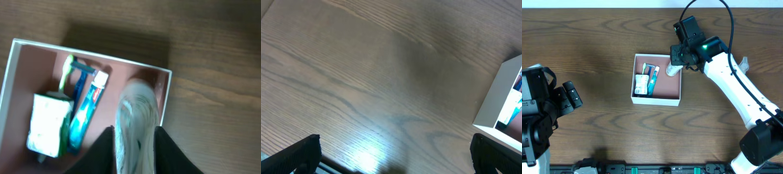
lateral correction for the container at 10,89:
Left.
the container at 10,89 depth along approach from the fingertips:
0.109 metres.
